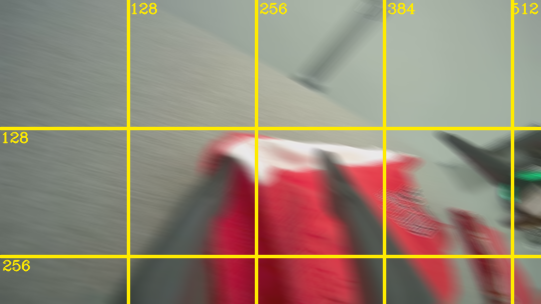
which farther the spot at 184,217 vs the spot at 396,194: The spot at 396,194
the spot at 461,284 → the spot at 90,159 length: 43.9cm
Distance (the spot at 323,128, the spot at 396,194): 12.5cm
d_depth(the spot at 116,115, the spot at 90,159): 2.3cm
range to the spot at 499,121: 86.5cm
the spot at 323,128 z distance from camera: 28.4cm
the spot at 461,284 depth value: 26.7cm
